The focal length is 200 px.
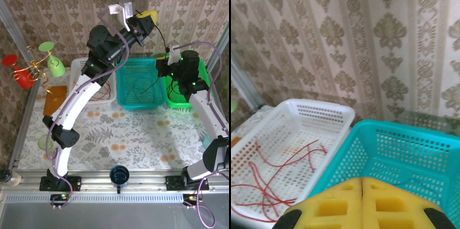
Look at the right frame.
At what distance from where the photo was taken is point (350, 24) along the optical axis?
1.334 feet

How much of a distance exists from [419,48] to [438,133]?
177 millimetres

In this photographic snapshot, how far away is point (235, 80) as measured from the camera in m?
0.795

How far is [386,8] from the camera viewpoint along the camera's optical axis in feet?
1.136

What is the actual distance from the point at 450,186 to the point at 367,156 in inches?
7.83

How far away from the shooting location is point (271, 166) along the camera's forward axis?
22.43 inches

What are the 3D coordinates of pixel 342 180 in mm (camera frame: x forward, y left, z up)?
(418, 6, -141)

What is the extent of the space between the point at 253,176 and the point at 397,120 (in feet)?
1.367

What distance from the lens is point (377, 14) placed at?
36.1 cm

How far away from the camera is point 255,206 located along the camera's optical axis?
48.6 centimetres

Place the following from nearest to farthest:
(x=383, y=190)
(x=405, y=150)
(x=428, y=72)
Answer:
(x=383, y=190) → (x=428, y=72) → (x=405, y=150)

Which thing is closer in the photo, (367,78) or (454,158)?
(454,158)

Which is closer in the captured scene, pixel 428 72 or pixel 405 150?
pixel 428 72

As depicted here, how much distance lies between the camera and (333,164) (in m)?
0.401

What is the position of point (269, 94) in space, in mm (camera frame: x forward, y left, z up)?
(808, 308, 82)

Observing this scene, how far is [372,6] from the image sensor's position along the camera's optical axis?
35.7 cm

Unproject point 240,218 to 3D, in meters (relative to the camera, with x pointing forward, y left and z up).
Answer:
(0.477, 0.248, -0.247)

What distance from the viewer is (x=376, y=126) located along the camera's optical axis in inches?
18.13

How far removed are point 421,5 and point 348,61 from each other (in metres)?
0.209

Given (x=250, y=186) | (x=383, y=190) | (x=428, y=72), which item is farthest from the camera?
(x=250, y=186)

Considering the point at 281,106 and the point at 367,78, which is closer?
the point at 367,78

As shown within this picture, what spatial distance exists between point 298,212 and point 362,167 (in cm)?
42.8

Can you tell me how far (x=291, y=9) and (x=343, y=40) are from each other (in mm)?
146
